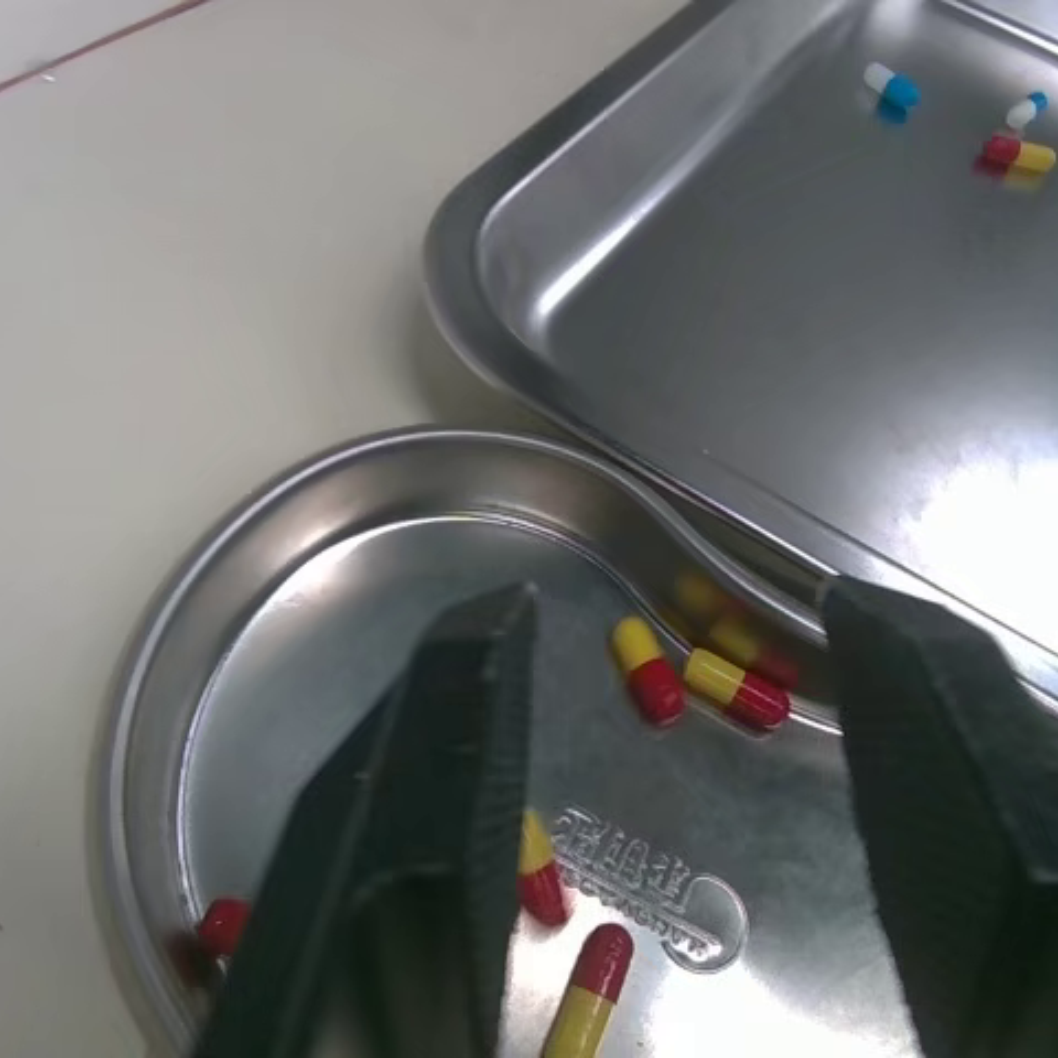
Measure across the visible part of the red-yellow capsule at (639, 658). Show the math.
Physical size: about 2.0 cm
Edges: (620, 624), (674, 720)
Apparent size = sqrt((674 - 620)^2 + (720 - 624)^2) = 110 px
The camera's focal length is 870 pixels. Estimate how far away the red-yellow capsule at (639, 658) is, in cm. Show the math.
Depth = focal length * physical size / apparent size = 870 * 2.0 / 110 = 15.8 cm
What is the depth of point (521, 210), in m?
0.197
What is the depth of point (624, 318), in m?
0.213
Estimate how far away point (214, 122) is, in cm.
22.6
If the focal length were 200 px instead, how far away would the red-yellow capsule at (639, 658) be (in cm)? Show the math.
Depth = focal length * physical size / apparent size = 200 * 2.0 / 110 = 3.6 cm
